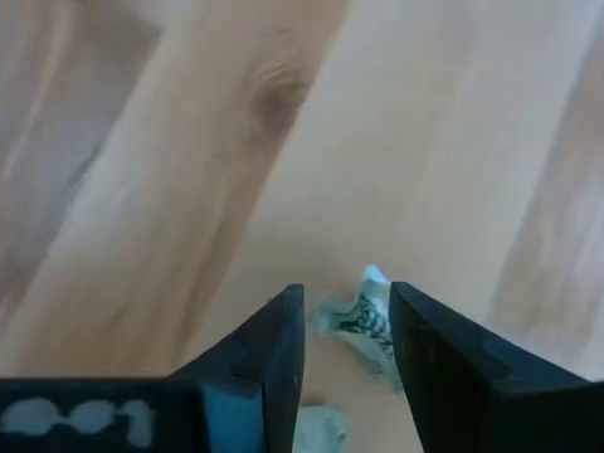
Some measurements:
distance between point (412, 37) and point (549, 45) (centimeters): 5.6
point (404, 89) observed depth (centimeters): 13.3
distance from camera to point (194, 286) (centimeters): 11.6
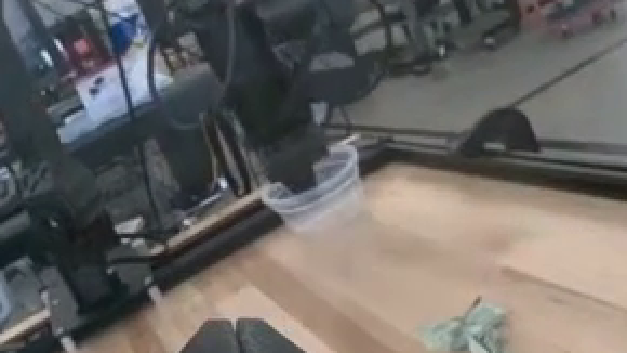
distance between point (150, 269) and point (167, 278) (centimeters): 2.6
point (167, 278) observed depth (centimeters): 76.2
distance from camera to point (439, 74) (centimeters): 493.3
